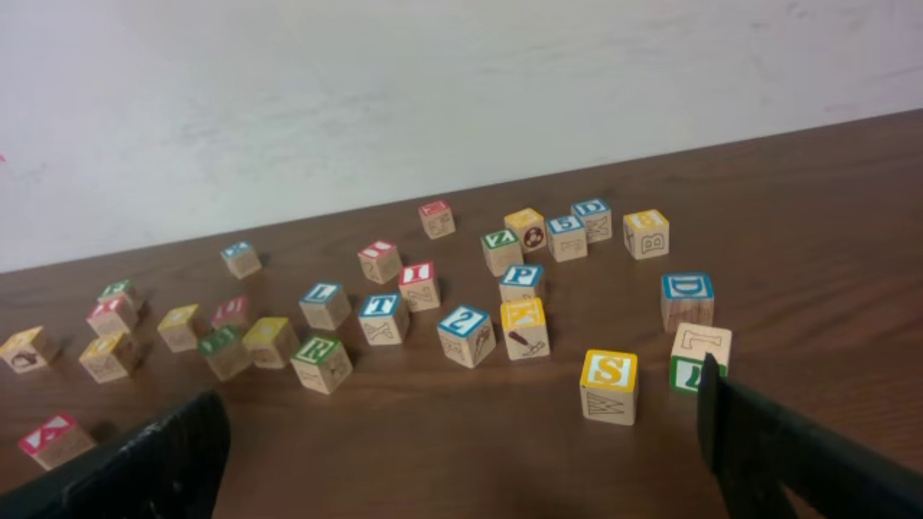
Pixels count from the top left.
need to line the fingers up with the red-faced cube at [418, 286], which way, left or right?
left

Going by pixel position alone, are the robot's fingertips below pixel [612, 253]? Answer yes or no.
yes

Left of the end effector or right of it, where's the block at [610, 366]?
right

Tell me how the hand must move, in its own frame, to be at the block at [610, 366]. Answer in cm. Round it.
9 to the right, 10 down, 15 forward

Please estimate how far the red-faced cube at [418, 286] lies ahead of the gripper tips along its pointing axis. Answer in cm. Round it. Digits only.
28

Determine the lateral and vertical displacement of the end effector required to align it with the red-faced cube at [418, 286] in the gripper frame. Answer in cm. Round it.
3 to the left, 12 down

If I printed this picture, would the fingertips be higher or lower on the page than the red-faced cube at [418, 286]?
lower

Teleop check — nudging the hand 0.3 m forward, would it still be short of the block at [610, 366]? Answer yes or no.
no

